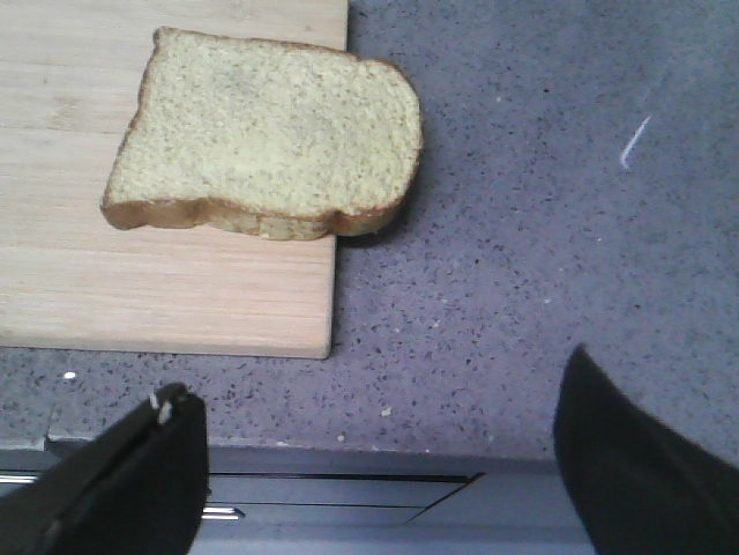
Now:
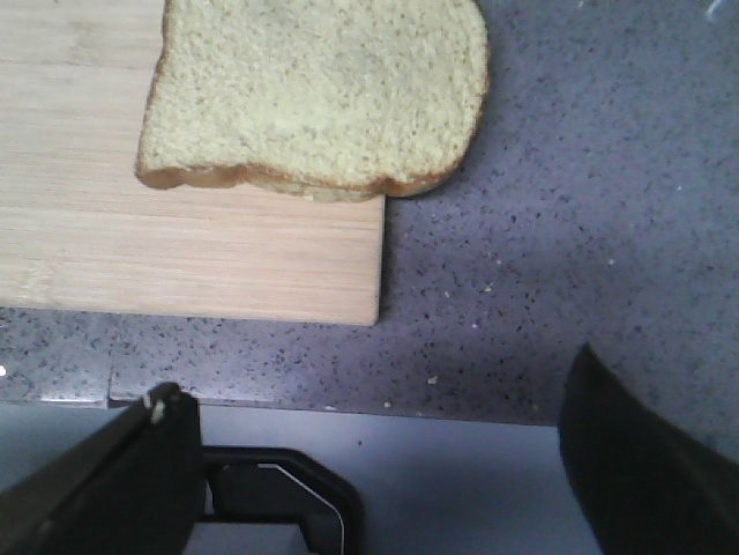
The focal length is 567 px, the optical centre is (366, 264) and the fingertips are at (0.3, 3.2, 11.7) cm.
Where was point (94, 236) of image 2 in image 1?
[53, 269]
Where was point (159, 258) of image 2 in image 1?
[116, 289]
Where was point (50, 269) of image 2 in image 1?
[4, 300]
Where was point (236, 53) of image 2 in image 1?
[202, 114]
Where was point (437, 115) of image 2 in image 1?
[379, 163]
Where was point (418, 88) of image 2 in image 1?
[362, 143]
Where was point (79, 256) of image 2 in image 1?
[35, 287]
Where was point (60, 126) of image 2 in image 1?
[34, 177]
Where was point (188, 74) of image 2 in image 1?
[159, 129]
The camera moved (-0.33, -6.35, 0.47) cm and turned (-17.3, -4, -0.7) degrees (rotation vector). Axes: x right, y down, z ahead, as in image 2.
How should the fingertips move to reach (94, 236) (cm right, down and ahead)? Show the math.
Match in image 1: (53, 269)
Lens distortion: small
Corrected for the turn = (53, 269) rotated by (17.3, 4, 0.7) degrees = (92, 92)
Disparity in y = 92 - 236 = -144 px
Pixels from centre = 92 - 264 = -172 px
Depth = (focal length * move down - pixels from centre * move ahead) / disparity = (567 * (-6.35) - (-172) * 0.47) / (-144) = (-3600.45 - (-80.84)) / (-144) = -3519.61 / (-144) = 24.4 cm
Right of the camera = (x - centre x) * depth / focal length = (94 - 366) * 24.4 / 567 = -11.7 cm
Down from the camera = (y - centre y) * depth / focal length = (236 - 264) * 24.4 / 567 = -1.2 cm
From the fingertips = (right, down, depth) - fingertips = (-11.7, -1.2, 24.4) - (0.3, 3.2, 11.7) = (-12.0, -4.4, 12.7) cm
Would closing now pinch that exact spot? no
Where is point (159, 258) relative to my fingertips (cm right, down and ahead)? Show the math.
Match in image 1: (116, 289)
Lens distortion: small
Corrected for the turn = (116, 289) rotated by (17.3, 4, 0.7) degrees = (156, 113)
Disparity in y = 113 - 258 = -145 px
Pixels from centre = 113 - 264 = -151 px
Depth = (focal length * move down - pixels from centre * move ahead) / disparity = (567 * (-6.35) - (-151) * 0.47) / (-145) = (-3600.45 - (-70.97)) / (-145) = -3529.48 / (-145) = 24.3 cm
Right of the camera = (x - centre x) * depth / focal length = (159 - 366) * 24.3 / 567 = -8.9 cm
Down from the camera = (y - centre y) * depth / focal length = (258 - 264) * 24.3 / 567 = -0.3 cm
From the fingertips = (right, down, depth) - fingertips = (-8.9, -0.3, 24.3) - (0.3, 3.2, 11.7) = (-9.2, -3.5, 12.6) cm
Would closing now pinch that exact spot? no
